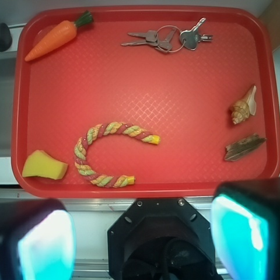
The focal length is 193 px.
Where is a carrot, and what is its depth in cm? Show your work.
Location: (54, 38)
Edges: (25, 57), (92, 15)
Apparent size = √((92 - 25)² + (57 - 15)²) = 79 px
True size ≈ 12.9 cm
Depth = focal length × true size / apparent size = 193 × 12.9 / 79 = 31.5 cm
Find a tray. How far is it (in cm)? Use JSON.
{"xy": [199, 87], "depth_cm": 30.8}
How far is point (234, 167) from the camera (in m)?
0.297
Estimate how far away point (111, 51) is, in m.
0.312
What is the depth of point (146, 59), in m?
0.312
